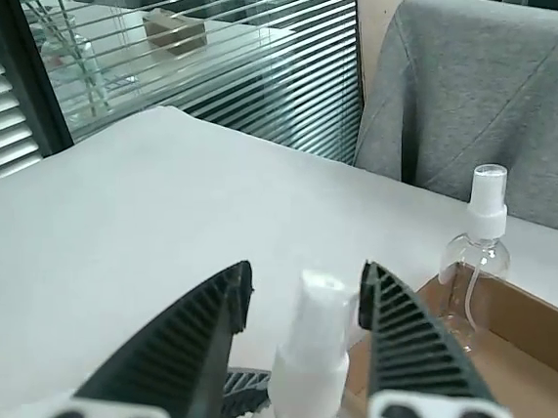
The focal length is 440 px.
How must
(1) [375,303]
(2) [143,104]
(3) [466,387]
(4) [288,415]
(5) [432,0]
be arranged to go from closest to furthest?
1. (3) [466,387]
2. (1) [375,303]
3. (4) [288,415]
4. (5) [432,0]
5. (2) [143,104]

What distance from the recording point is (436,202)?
1.726 feet

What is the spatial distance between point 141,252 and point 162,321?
1.300ft

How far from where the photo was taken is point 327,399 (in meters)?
0.137

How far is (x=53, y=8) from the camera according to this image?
0.715 meters

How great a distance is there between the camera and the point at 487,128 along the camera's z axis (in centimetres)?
45.4

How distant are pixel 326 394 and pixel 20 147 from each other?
0.683 metres

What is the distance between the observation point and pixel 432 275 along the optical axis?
17.16 inches

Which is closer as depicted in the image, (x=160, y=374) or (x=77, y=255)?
(x=160, y=374)

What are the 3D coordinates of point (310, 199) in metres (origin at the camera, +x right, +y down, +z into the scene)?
(0.039, -0.011, 0.543)

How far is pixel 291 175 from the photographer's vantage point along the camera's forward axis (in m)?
0.595

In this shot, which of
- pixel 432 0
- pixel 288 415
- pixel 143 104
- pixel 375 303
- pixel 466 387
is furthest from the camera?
pixel 143 104

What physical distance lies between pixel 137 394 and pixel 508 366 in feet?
1.131

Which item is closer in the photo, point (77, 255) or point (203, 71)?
point (77, 255)

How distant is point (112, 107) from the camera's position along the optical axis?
83.0 cm

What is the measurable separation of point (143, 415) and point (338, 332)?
0.069 m

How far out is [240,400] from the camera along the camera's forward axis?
16.6 cm

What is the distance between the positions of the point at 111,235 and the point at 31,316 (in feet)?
0.400

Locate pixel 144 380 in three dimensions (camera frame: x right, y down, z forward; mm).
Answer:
(-27, 34, 87)

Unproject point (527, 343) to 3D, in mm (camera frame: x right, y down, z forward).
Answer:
(198, 107, 350)

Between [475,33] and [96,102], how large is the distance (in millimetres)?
639

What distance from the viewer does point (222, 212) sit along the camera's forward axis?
53.3cm
